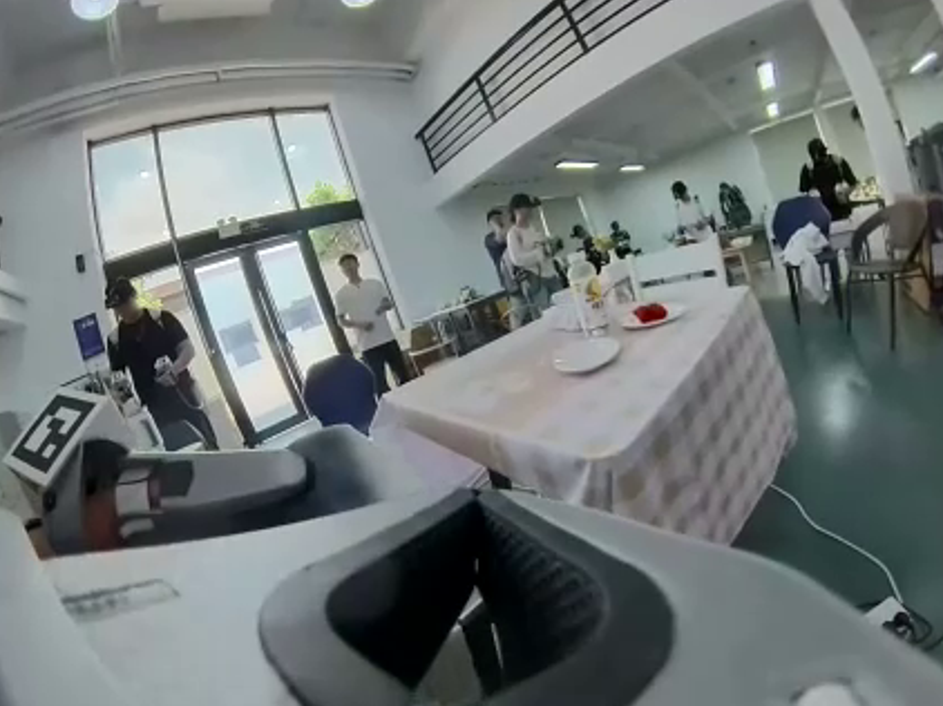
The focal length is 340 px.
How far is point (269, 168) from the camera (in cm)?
389.4
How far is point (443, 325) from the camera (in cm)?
381.2
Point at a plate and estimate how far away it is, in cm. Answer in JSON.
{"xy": [582, 356], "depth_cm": 60.0}
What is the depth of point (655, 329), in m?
0.63
